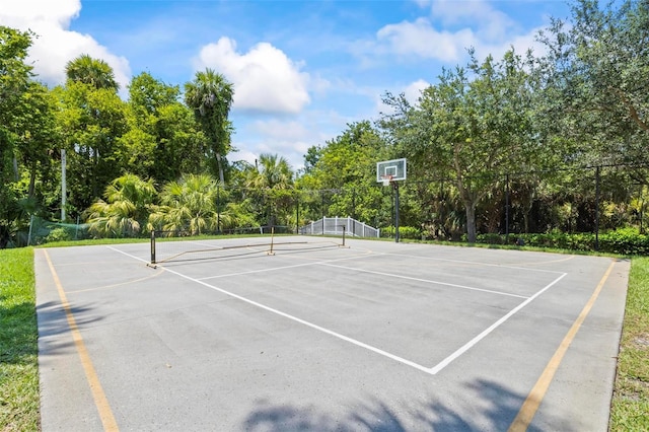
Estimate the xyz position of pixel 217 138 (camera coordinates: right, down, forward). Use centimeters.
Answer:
(-840, -609, 2780)

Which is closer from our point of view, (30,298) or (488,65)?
(30,298)

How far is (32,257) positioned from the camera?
11742mm

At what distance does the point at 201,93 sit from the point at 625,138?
25.1 meters

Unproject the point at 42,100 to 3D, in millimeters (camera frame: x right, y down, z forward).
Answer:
(-16237, -6617, 20359)

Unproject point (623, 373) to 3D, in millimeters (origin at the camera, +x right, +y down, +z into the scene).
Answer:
(2776, 1466, 3291)

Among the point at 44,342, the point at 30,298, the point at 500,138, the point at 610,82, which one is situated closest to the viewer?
the point at 44,342

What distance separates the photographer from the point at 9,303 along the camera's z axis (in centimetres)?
548

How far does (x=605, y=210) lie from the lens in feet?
64.0

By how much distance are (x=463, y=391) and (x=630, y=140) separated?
13.6 m

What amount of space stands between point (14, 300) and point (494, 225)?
21923 millimetres

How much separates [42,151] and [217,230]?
11.8 meters

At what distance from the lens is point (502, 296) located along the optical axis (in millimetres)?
6277

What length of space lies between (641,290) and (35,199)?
2811 centimetres

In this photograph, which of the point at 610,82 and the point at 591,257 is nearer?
the point at 610,82

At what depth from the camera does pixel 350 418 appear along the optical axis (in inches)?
101

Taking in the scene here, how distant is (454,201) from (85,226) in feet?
68.6

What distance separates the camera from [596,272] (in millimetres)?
9000

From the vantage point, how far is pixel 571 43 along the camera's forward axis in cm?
1148

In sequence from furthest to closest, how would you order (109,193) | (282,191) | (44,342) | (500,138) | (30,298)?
1. (282,191)
2. (109,193)
3. (500,138)
4. (30,298)
5. (44,342)

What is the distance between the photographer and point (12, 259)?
10.6 meters

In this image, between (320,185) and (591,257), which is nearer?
(591,257)

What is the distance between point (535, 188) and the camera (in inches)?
746
